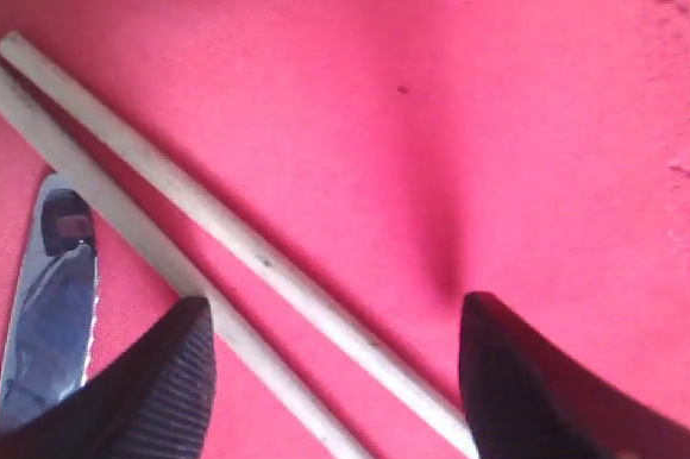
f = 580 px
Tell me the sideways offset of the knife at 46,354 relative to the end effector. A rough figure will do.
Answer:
0.06 meters left.
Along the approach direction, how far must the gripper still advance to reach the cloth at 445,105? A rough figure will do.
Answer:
0.01 meters.
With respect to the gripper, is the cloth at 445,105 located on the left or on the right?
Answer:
Right.
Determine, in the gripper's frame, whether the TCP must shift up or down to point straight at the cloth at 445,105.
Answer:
Up.
